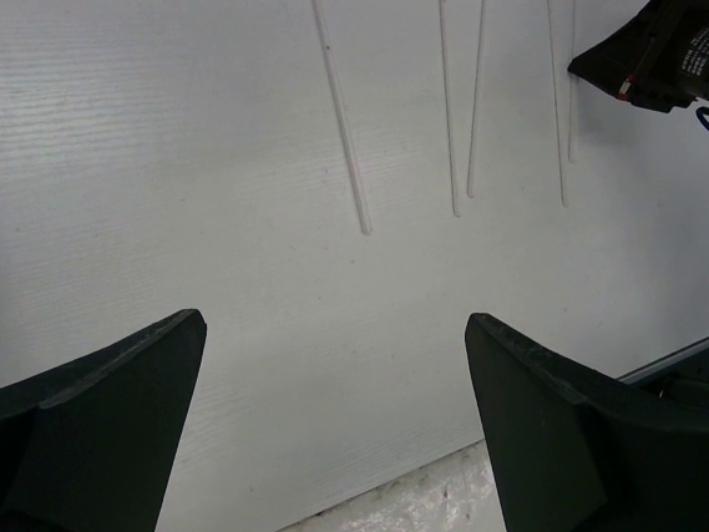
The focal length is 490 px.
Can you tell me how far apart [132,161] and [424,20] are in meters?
0.259

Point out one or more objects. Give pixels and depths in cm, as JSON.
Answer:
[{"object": "lone chopstick", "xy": [340, 121], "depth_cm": 38.0}]

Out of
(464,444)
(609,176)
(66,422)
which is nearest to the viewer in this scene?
(66,422)

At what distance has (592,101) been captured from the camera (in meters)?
0.478

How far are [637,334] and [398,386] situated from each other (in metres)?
0.288

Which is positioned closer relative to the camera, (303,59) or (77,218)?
(77,218)

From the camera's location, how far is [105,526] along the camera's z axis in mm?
92

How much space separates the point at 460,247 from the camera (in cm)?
42.9

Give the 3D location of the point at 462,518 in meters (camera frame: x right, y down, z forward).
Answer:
(0.100, 0.233, 0.445)

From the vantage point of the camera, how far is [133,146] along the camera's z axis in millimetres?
327

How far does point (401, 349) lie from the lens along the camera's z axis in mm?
413

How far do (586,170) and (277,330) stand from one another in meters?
0.340

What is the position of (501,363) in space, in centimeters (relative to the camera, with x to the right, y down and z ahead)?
(3.5, 2.3, 11.5)

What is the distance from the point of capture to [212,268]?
350 millimetres

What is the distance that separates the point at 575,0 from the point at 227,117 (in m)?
0.357

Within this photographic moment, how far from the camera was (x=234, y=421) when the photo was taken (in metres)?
0.363

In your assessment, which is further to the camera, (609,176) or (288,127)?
(609,176)

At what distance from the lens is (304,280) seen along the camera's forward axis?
0.378 meters
